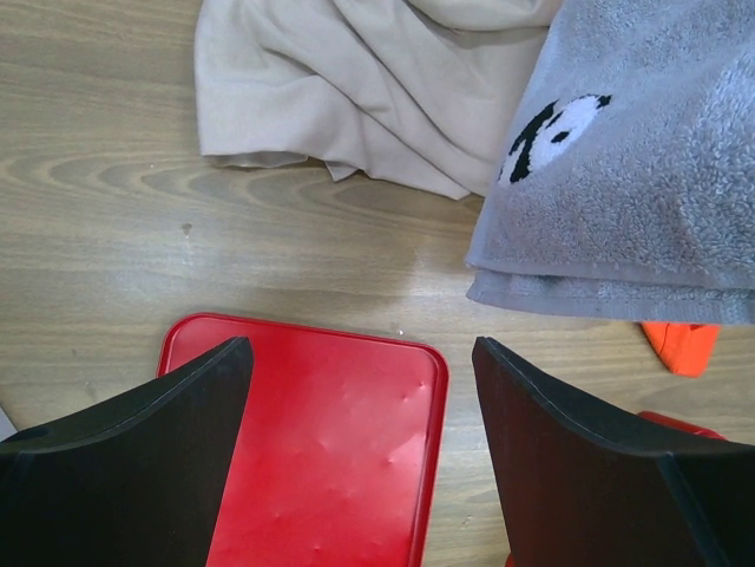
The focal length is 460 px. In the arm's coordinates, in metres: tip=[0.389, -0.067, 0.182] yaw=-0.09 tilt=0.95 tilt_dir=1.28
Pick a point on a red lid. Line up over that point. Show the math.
Red lid: pixel (332, 477)
Where the gripper would land: (307, 328)
Gap right in the picture ≈ 0.017 m
Gap up in the picture ≈ -0.100 m
Picture right, in the arm's axes = (cos(yaw), sin(yaw)) = (cos(-0.09), sin(-0.09)) = (0.996, -0.090)
Picture up, in the arm's axes = (-sin(yaw), cos(yaw)) = (0.090, 0.996)
Move = gap right × picture right + gap up × picture up = 0.017 × (0.996, -0.090) + (-0.100) × (0.090, 0.996) = (0.008, -0.101) m
Goal = tip + move = (0.389, -0.067) + (0.008, -0.101) = (0.397, -0.168) m
Distance to move = √(0.008² + (-0.101)²) = 0.101 m
Lined up to begin with (within 0.02 m)? 0.101 ≥ 0.02, so no
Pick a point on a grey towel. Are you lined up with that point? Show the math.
Grey towel: pixel (619, 209)
Where the gripper would land: (307, 328)
Gap right in the picture ≈ 0.069 m
Gap up in the picture ≈ 0.040 m
Picture right, in the arm's axes = (cos(yaw), sin(yaw)) = (cos(-0.09), sin(-0.09)) = (0.996, -0.090)
Picture up, in the arm's axes = (-sin(yaw), cos(yaw)) = (0.090, 0.996)
Move = gap right × picture right + gap up × picture up = 0.069 × (0.996, -0.090) + 0.040 × (0.090, 0.996) = (0.072, 0.034) m
Goal = tip + move = (0.389, -0.067) + (0.072, 0.034) = (0.461, -0.033) m
Distance to move = √(0.072² + 0.034²) = 0.080 m
Lined up (within 0.02 m)? 0.080 ≥ 0.02, so no
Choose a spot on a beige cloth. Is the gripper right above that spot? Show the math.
Beige cloth: pixel (402, 91)
Where the gripper would land: (307, 328)
Gap right in the picture ≈ 0.059 m
Gap up in the picture ≈ 0.155 m
Picture right, in the arm's axes = (cos(yaw), sin(yaw)) = (cos(-0.09), sin(-0.09)) = (0.996, -0.090)
Picture up, in the arm's axes = (-sin(yaw), cos(yaw)) = (0.090, 0.996)
Move = gap right × picture right + gap up × picture up = 0.059 × (0.996, -0.090) + 0.155 × (0.090, 0.996) = (0.073, 0.149) m
Goal = tip + move = (0.389, -0.067) + (0.073, 0.149) = (0.462, 0.082) m
Distance to move = √(0.073² + 0.149²) = 0.166 m
Lined up (within 0.02 m)? 0.166 ≥ 0.02, so no
